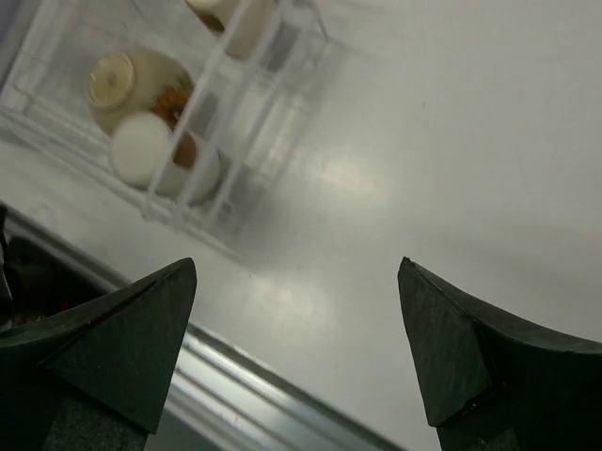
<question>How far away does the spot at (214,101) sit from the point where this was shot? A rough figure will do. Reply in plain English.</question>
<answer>It's about 47 cm away.</answer>
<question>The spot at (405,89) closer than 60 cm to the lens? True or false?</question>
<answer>True</answer>
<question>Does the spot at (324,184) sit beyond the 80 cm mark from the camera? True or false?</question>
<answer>False</answer>
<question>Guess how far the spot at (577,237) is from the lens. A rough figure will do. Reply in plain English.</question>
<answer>34 cm, roughly.</answer>
